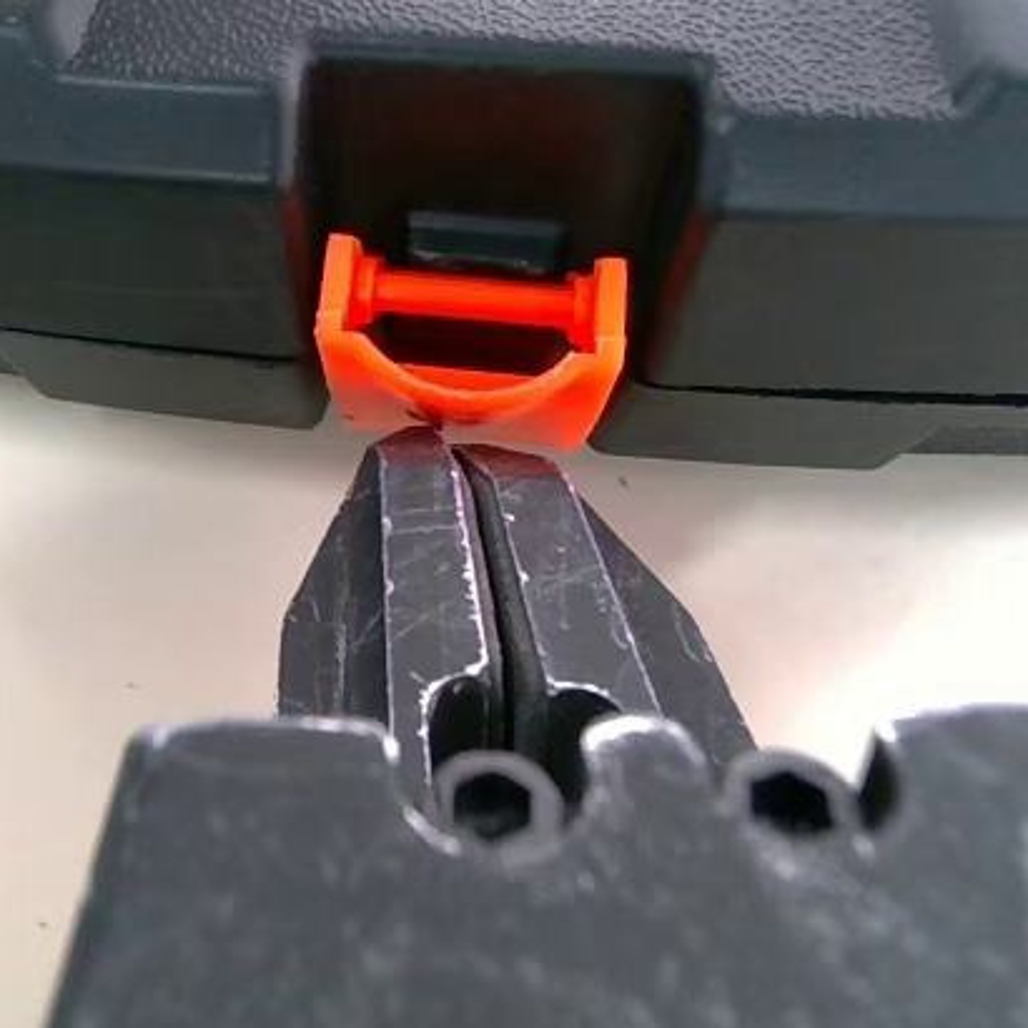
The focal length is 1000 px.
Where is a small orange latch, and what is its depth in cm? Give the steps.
Position in the image: (547, 409)
Opposite edges: (315, 328), (623, 356)
Size in pixels = √((623 - 315)² + (356 - 328)²) = 309 px
Actual size ≈ 2.5 cm
Depth = focal length · actual size / size in pixels = 1000 · 2.5 / 309 = 8.1 cm
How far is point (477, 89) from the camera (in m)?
0.077
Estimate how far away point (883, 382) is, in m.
0.093
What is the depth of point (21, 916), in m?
0.115
